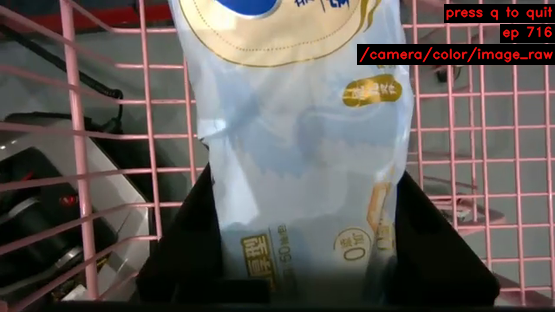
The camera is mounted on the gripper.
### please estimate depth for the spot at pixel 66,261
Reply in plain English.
The z-distance from the camera to the spot at pixel 66,261 is 64 centimeters.

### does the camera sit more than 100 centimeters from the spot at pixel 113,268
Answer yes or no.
no

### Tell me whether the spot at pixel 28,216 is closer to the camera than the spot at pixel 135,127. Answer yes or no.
yes

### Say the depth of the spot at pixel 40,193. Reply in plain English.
The distance from the camera to the spot at pixel 40,193 is 60 centimeters.

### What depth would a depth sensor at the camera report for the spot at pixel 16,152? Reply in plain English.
The distance between the camera and the spot at pixel 16,152 comes out to 58 centimeters.

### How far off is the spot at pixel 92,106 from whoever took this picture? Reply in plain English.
The distance between the camera and the spot at pixel 92,106 comes out to 69 centimeters.

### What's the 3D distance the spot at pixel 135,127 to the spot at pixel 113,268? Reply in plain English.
The straight-line distance between the spot at pixel 135,127 and the spot at pixel 113,268 is 33 centimeters.

